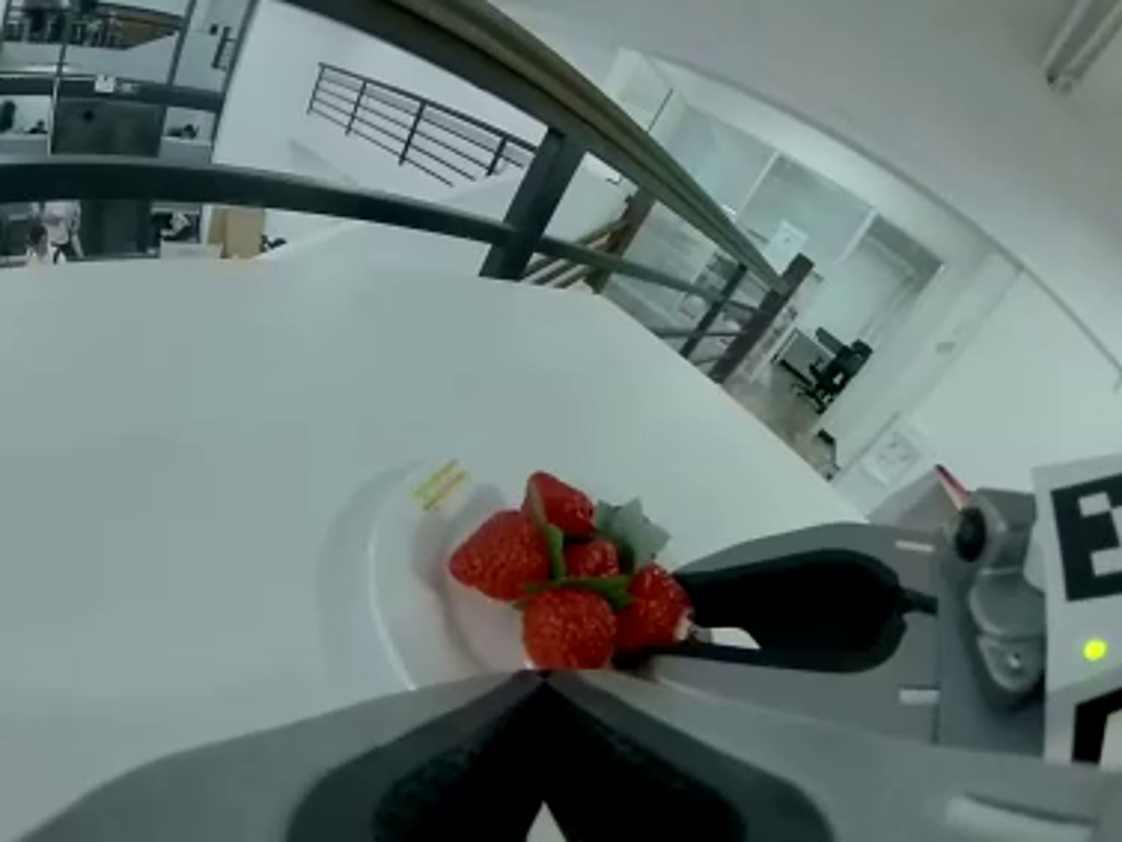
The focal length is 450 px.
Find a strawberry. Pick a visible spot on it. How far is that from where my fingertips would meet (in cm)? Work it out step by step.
Where the fingertips would meet: pixel (577, 662), depth ~ 11.0 cm
Strawberry: pixel (563, 623), depth ~ 14.6 cm
Forward = object depth - fingertip depth = 14.6 - 11.0 = 3.6 cm
Right of the fingertips ~ -0.2 cm
Down from the fingertips ~ 0.3 cm
Distance = sqrt(forward**2 + right**2 + down**2) = sqrt(3.6**2 + (-0.2)**2 + 0.3**2) = 3.6 cm
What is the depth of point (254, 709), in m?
0.103
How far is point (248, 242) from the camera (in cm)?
575.6
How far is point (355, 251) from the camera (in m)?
1.942
